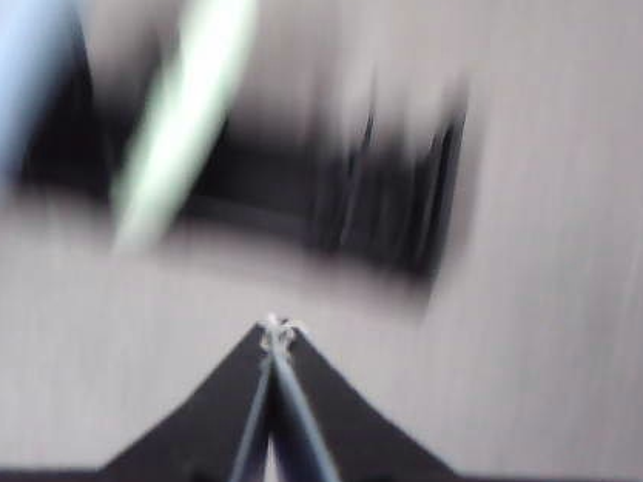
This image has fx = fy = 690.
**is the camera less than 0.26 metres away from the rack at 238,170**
no

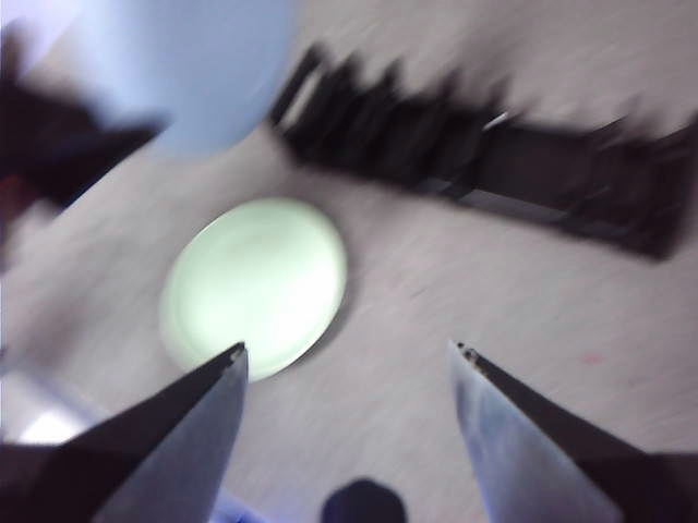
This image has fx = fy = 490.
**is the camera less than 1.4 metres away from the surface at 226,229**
yes

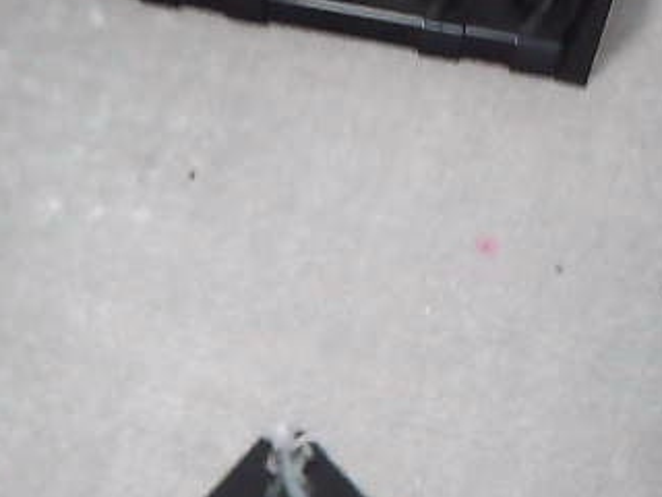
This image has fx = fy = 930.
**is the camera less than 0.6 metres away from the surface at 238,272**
yes

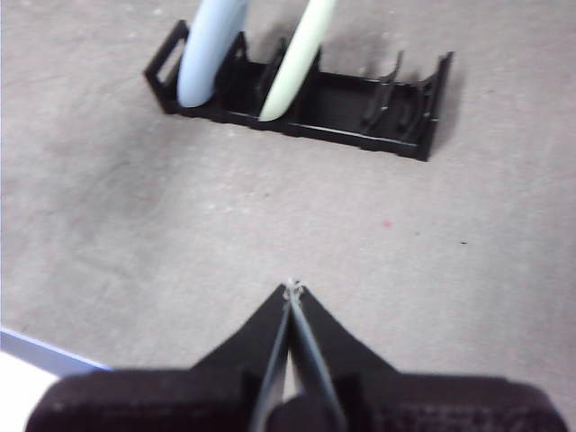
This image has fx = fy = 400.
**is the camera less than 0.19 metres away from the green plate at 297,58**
no

